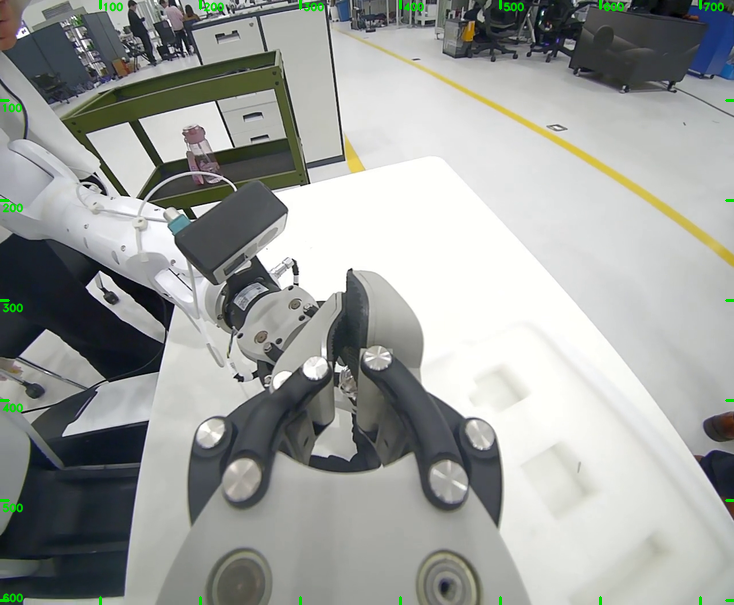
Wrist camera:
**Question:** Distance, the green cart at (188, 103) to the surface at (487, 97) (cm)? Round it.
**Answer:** 275cm.

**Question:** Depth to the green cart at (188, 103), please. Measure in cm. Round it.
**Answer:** 79cm.

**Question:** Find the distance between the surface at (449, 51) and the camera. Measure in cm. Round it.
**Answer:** 356cm.

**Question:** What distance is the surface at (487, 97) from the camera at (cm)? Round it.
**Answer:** 245cm.

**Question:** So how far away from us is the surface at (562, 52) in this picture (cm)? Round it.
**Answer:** 301cm.

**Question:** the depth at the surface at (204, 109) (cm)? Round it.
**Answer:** 304cm.

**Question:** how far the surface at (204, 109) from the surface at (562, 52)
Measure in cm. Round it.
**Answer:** 439cm.

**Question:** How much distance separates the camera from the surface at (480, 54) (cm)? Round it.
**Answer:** 346cm.

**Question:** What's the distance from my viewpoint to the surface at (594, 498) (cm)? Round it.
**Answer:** 21cm.

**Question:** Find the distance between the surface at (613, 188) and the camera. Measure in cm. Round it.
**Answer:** 143cm.

